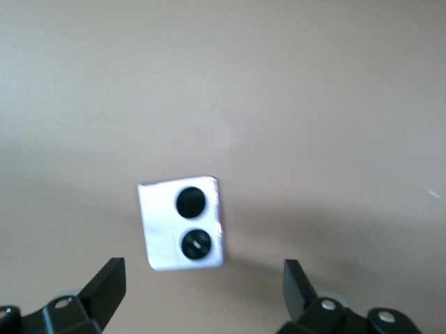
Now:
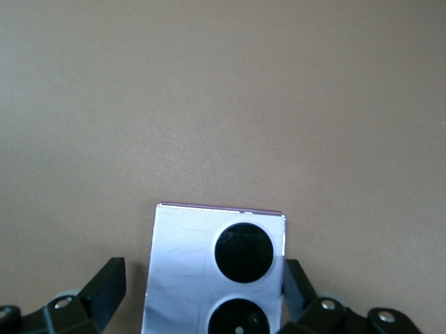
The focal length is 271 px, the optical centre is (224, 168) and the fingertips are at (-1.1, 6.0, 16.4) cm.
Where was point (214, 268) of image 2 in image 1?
[176, 214]
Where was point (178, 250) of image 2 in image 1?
[155, 208]
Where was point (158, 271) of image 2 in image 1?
[147, 222]
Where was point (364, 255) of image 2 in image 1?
[271, 189]
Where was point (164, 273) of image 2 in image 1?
[151, 222]
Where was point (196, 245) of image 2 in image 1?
[163, 203]
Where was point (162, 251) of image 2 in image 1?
[146, 211]
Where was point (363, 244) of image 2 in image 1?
[269, 183]
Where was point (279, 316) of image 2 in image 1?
[217, 234]
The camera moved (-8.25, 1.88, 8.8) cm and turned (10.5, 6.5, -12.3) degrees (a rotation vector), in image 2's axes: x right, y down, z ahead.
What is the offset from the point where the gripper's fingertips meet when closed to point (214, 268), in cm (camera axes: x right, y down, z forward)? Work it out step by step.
Match in image 1: (176, 214)
Lens distortion: small
Without the rotation = (176, 214) rotated by (-10.5, -6.5, 12.3) degrees = (125, 253)
Shift in x = 125 - 214 = -89 px
Pixels from centre = 125 - 224 = -99 px
Depth = (focal length * move right - pixels from centre * move ahead) / shift = (271 * (-8.25) - (-99) * 8.8) / (-89) = (-2235.75 - (-871.2)) / (-89) = -1364.55 / (-89) = 15.3 cm
Right of the camera = (x - centre x) * depth / focal length = (214 - 224) * 15.3 / 271 = -0.6 cm
Down from the camera = (y - centre y) * depth / focal length = (268 - 168) * 15.3 / 271 = 5.6 cm
From the fingertips = (right, down, depth) - fingertips = (-0.6, 5.6, 15.3) - (-1.1, 6.0, 16.4) = (0.5, -0.4, -1.1) cm
Would the fingertips close on that exact spot? yes
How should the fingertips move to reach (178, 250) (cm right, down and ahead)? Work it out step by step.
Match in image 1: (155, 208)
Lens distortion: small
Without the rotation = (155, 208) rotated by (-10.5, -6.5, 12.3) degrees = (104, 242)
Shift in x = 104 - 178 = -74 px
Pixels from centre = 104 - 224 = -120 px
Depth = (focal length * move right - pixels from centre * move ahead) / shift = (271 * (-8.25) - (-120) * 8.8) / (-74) = (-2235.75 - (-1056)) / (-74) = -1179.75 / (-74) = 15.9 cm
Right of the camera = (x - centre x) * depth / focal length = (178 - 224) * 15.9 / 271 = -2.7 cm
Down from the camera = (y - centre y) * depth / focal length = (250 - 168) * 15.9 / 271 = 4.8 cm
From the fingertips = (right, down, depth) - fingertips = (-2.7, 4.8, 15.9) - (-1.1, 6.0, 16.4) = (-1.6, -1.2, -0.5) cm
Would the fingertips close on that exact spot? maybe
